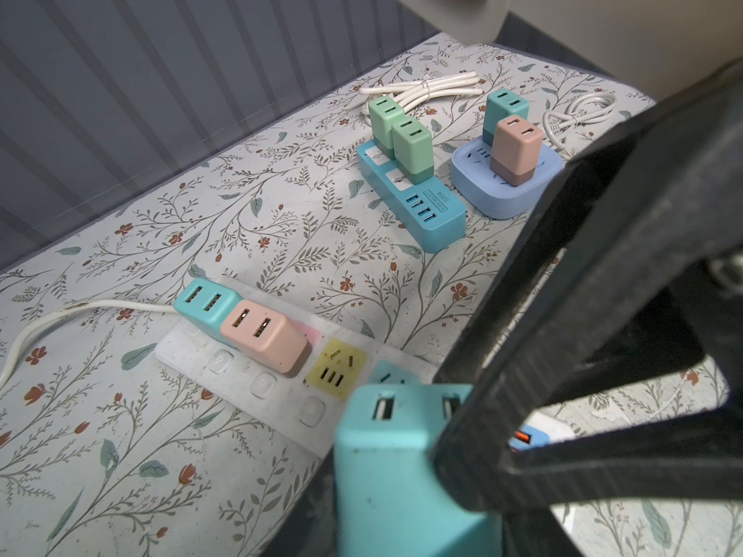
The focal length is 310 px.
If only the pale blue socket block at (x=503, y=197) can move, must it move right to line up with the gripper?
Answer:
no
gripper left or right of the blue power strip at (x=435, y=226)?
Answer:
left
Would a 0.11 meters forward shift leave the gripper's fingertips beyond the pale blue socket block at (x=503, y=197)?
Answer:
no
